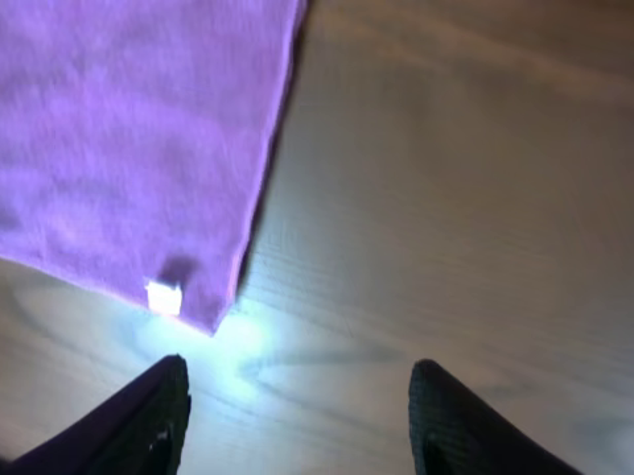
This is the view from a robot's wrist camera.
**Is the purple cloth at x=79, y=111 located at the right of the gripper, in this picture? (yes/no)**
No

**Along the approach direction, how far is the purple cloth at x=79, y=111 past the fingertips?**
Roughly 207 millimeters

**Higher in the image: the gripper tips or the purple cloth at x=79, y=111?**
The purple cloth at x=79, y=111

